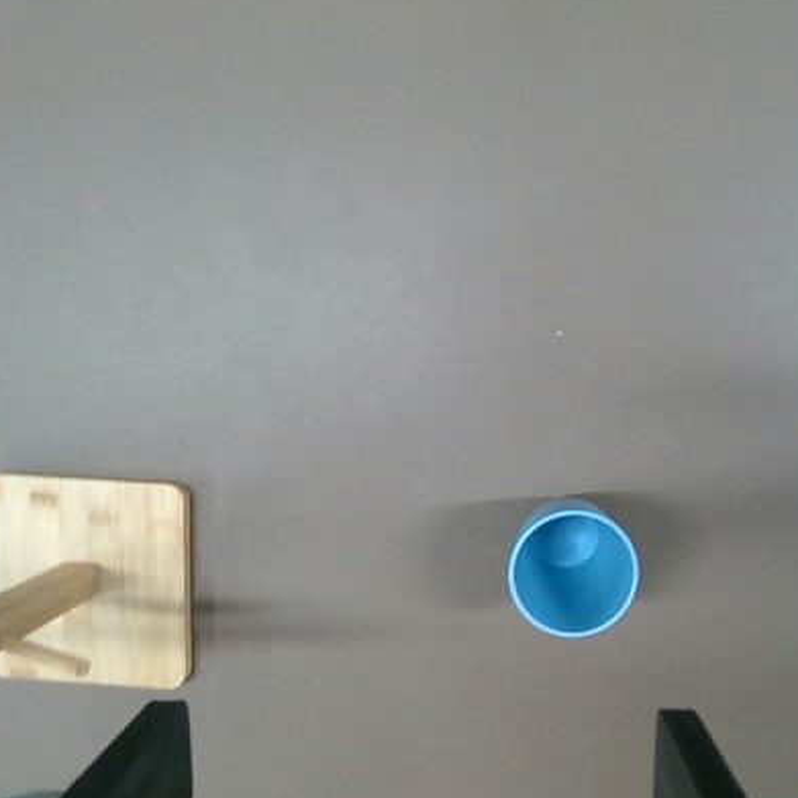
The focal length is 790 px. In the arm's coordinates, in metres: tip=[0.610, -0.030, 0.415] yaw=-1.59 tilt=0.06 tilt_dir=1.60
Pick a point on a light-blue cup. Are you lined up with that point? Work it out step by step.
Light-blue cup: at (574, 566)
Going straight down, the gripper lands at: (494, 486)
Offset right in the image ≈ 0.057 m
Offset up in the image ≈ -0.059 m
Image right, in the arm's axes = (cos(yaw), sin(yaw)) = (cos(-1.59), sin(-1.59)) = (-0.019, -1.000)
Image up, in the arm's axes = (-sin(yaw), cos(yaw)) = (1.000, -0.019)
Move = offset right * image right + offset up * image up = 0.057 * (-0.019, -1.000) + (-0.059) * (1.000, -0.019) = (-0.060, -0.056) m
New position = tip + move = (0.610, -0.030) + (-0.060, -0.056) = (0.550, -0.086) m
Length of the move = sqrt((-0.060)^2 + (-0.056)^2) = 0.082 m
Lined up (within 0.02 m)? 0.082 >= 0.02, so no
